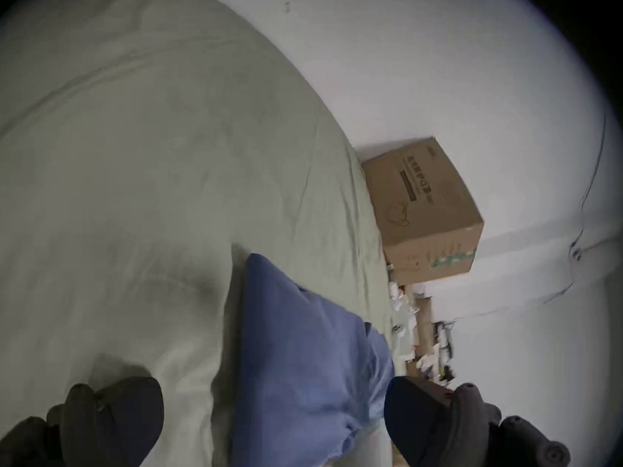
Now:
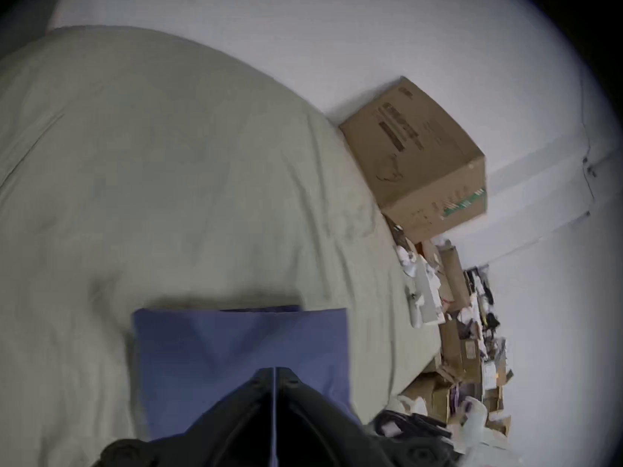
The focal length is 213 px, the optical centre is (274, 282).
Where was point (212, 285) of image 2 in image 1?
[303, 261]
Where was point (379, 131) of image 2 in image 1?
[397, 178]
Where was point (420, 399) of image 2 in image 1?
hidden
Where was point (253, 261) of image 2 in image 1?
[324, 254]
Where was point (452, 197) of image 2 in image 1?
[445, 252]
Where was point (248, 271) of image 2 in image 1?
[321, 260]
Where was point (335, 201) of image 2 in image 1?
[361, 228]
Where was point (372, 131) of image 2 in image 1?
[391, 176]
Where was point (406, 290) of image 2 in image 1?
[391, 322]
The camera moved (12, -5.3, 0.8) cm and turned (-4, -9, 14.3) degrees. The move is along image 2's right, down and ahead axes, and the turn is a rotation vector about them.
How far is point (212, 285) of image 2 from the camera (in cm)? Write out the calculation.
Same point in image 1: (303, 261)
Lens distortion: small
Corrected for the turn = (303, 261) rotated by (4, 9, -14.3) degrees = (330, 234)
Shift in x = 330 - 212 = 118 px
Pixels from centre = 330 - 274 = 56 px
Depth = (focal length * move right - pixels from centre * move ahead) / shift = (213 * 12 - 56 * 0.8) / 118 = (2556 - 44.8) / 118 = 2511.2 / 118 = 21.3 cm
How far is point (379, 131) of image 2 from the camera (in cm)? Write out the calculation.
Same point in image 1: (397, 178)
Lens distortion: too large to triangulate
Depth by eye ≈ 73.0 cm
